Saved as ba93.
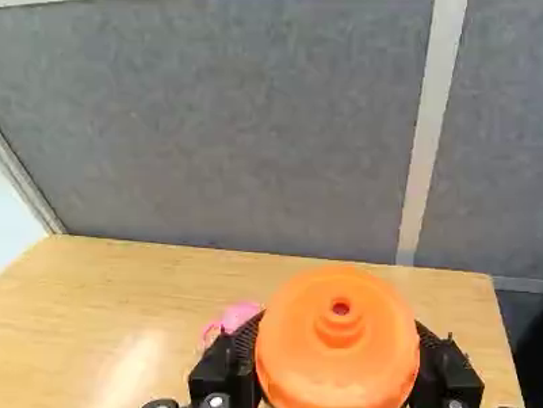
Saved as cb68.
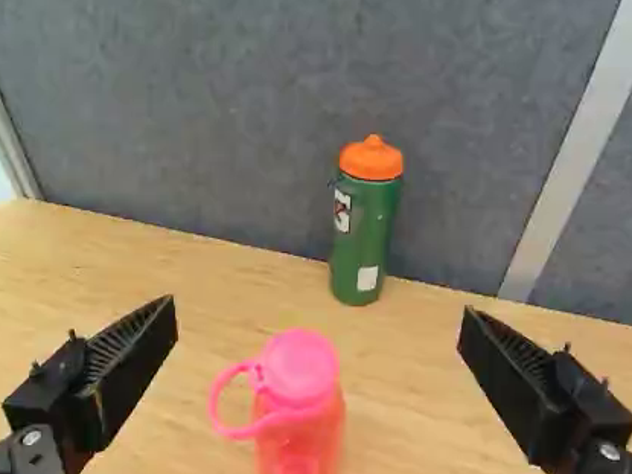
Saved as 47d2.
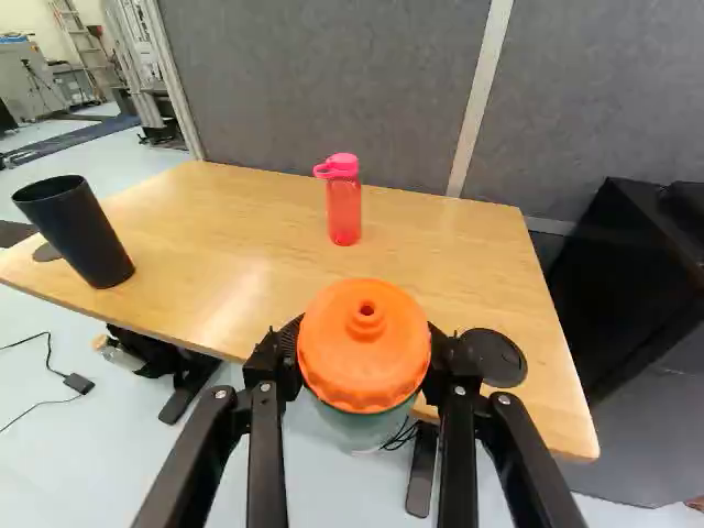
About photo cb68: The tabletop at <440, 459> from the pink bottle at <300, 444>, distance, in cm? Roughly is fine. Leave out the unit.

19

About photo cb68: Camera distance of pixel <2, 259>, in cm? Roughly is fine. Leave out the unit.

54

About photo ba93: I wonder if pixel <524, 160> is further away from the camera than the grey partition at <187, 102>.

no

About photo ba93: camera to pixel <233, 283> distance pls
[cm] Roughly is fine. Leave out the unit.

68

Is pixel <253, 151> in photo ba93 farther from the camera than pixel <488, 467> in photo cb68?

yes

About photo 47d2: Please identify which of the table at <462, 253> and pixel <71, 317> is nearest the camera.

table at <462, 253>

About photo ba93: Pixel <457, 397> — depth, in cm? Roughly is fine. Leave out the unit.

10

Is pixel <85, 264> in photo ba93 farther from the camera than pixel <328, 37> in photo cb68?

yes

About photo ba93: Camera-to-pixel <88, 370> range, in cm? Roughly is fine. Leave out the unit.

56

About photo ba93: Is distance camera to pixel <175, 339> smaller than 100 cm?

yes

